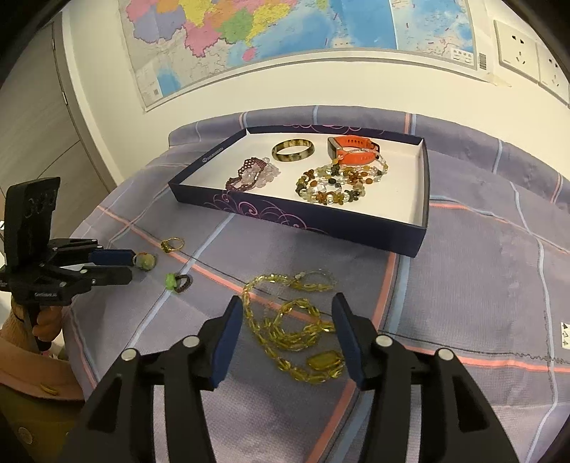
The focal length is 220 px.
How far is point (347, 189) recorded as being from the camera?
0.702 ft

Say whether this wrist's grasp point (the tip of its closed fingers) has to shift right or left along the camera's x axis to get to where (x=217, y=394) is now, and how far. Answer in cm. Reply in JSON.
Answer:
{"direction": "left", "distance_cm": 4.4}

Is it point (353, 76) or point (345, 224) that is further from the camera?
point (353, 76)

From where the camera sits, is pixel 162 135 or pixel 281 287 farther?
pixel 162 135

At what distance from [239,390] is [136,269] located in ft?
0.58

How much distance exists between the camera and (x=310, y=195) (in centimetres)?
20.9

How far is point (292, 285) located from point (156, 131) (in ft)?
2.60

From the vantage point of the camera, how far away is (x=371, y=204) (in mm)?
196

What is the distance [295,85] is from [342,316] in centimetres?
41.0

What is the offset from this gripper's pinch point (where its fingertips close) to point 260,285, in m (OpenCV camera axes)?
(-0.020, -0.008, 0.031)

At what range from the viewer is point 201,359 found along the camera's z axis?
0.07 meters

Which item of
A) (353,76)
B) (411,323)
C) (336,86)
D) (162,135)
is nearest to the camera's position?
(411,323)

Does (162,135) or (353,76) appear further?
(162,135)

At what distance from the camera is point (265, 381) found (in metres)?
0.11

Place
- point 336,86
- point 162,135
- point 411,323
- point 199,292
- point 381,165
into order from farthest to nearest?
1. point 162,135
2. point 336,86
3. point 381,165
4. point 199,292
5. point 411,323

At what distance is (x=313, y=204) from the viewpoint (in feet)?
0.53

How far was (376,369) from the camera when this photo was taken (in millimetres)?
64

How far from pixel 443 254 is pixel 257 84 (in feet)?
1.46

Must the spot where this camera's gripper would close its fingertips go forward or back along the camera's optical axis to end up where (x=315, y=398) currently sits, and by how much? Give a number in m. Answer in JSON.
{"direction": "back", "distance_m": 0.030}

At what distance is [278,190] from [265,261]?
9.8cm

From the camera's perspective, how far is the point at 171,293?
0.17 metres

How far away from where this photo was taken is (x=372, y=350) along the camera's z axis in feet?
0.23

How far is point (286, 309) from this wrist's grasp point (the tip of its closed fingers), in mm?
15

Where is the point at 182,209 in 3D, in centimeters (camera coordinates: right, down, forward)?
(-13.3, -4.8, 25.7)

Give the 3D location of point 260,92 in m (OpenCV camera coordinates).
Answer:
(-0.052, -0.321, 0.370)

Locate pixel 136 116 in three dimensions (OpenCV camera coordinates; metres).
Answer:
(-0.592, -0.517, 0.595)

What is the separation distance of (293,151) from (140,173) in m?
0.37
